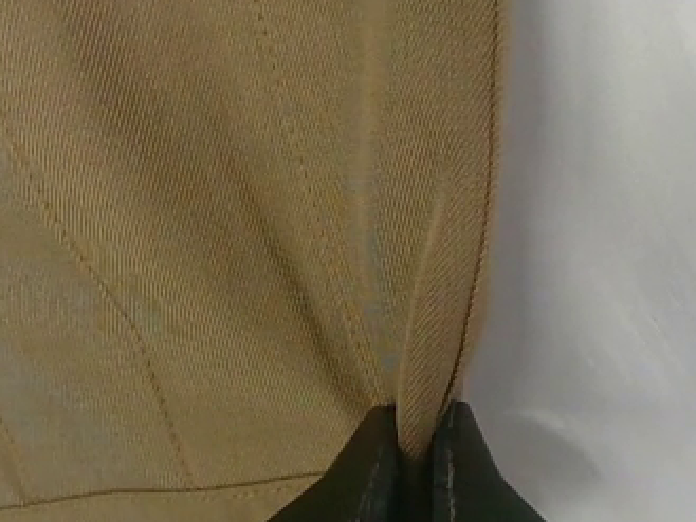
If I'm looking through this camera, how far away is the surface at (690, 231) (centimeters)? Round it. Looks like 13 centimeters.
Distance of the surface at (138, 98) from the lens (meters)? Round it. Estimated at 0.15 meters.
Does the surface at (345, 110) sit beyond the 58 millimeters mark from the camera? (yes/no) yes
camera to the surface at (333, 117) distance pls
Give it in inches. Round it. 6 inches.
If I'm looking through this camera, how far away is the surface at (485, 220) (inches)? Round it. I'd estimate 5 inches.
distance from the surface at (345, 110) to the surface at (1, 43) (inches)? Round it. 2 inches or so.
